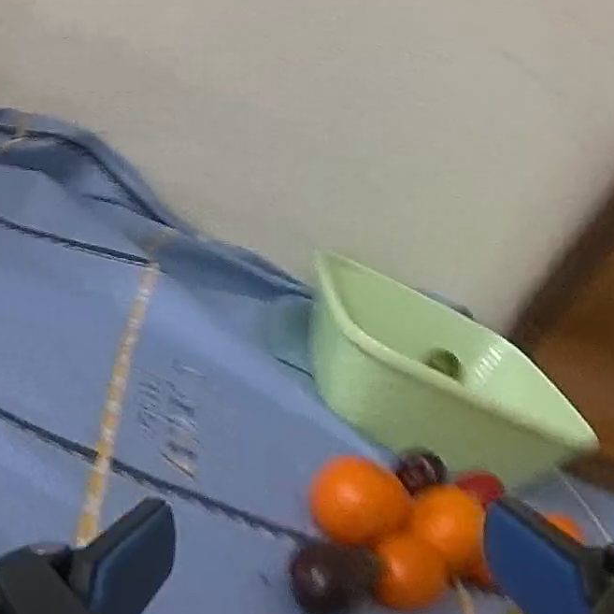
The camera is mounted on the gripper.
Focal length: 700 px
Pretend the robot grabs the orange @ (x=357, y=502) and brings it to the light green square tray @ (x=502, y=418). Does the gripper carry it left or right in the frame? Answer in JSON. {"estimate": "right"}
Assess: is the orange @ (x=357, y=502) too wide for a finger spread of 6 cm? Answer in JSON. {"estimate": false}
